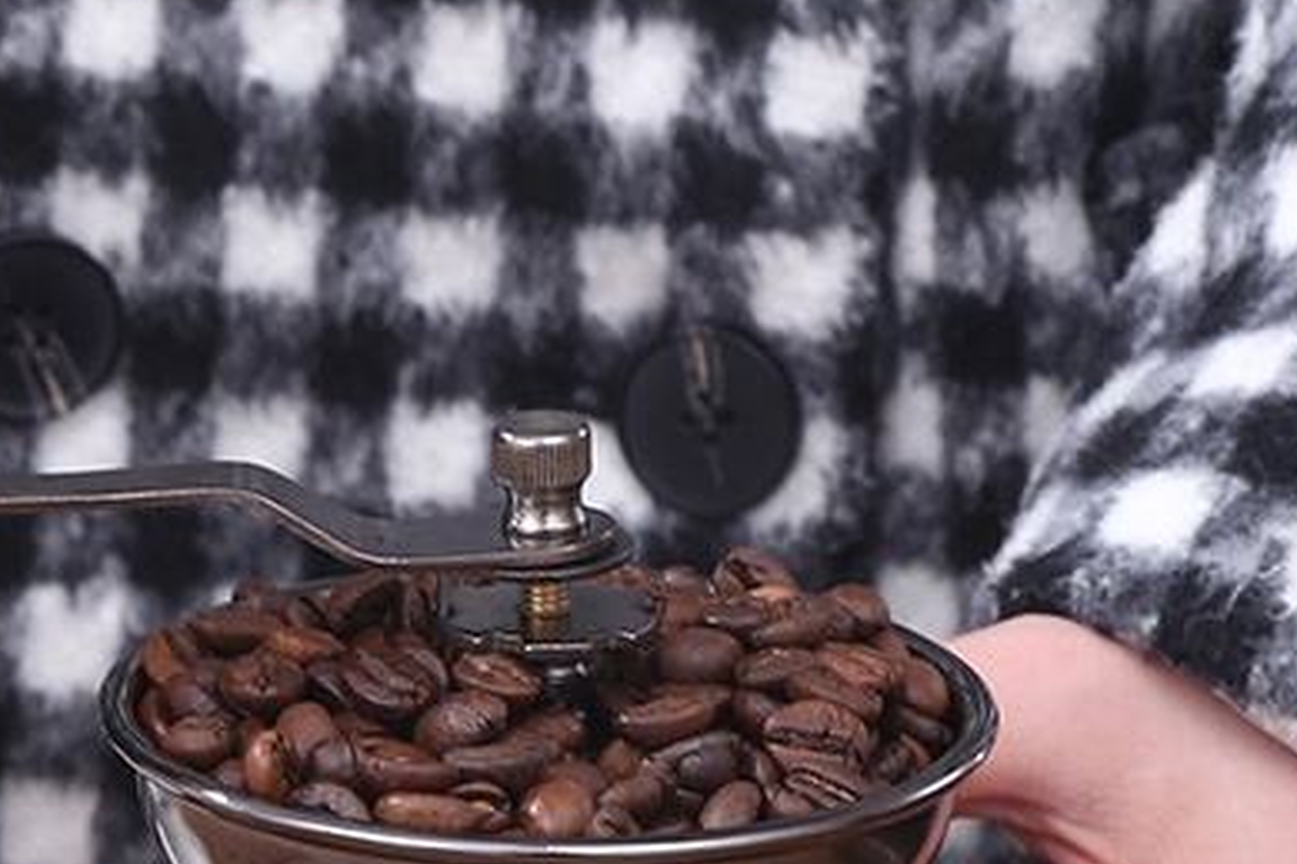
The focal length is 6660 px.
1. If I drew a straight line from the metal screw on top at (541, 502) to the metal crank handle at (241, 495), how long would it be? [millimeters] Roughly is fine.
approx. 37 millimetres
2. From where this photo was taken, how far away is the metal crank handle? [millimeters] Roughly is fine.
approx. 809 millimetres
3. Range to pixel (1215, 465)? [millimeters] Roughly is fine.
approx. 919 millimetres
